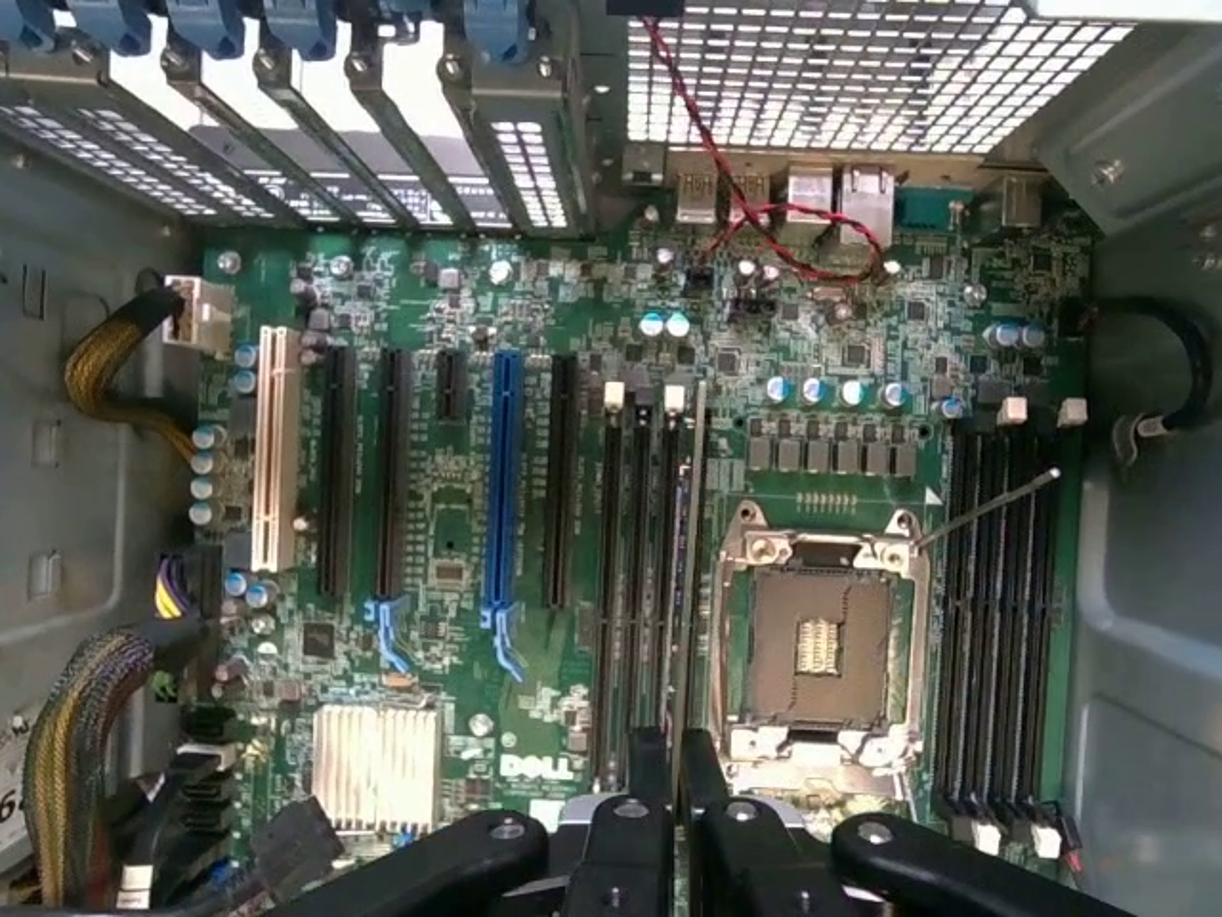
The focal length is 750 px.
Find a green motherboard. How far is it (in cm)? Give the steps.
Location: (715, 392)
Endpoints: (224, 546), (1075, 524)
Span in the image = √((1075 - 224)² + (546 - 524)²) = 851 px
Real span ≈ 31.1 cm
Distance = focal length · real span / span in the image = 750 · 31.1 / 851 = 27.4 cm
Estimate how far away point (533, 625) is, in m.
0.277
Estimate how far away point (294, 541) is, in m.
0.276
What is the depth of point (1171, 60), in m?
0.162
